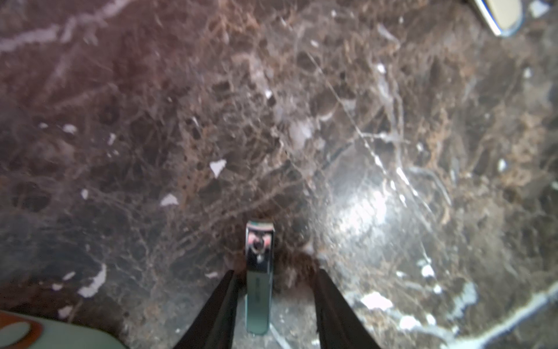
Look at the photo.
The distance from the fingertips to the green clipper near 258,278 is 11 millimetres.
